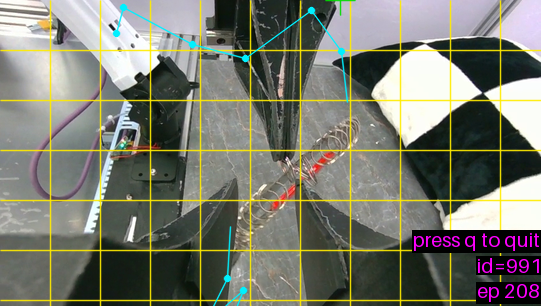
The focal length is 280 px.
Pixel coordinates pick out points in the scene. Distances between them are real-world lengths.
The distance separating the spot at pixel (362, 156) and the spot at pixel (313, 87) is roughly 0.20m.
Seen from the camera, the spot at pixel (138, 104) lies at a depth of 0.38m.
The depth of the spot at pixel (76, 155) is 0.45m.
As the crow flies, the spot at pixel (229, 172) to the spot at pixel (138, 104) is 0.18m.
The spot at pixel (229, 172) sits 0.48m from the camera.
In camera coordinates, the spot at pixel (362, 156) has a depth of 0.54m.
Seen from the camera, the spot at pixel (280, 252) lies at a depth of 0.42m.
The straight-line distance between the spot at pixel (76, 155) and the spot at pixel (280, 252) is 0.37m.
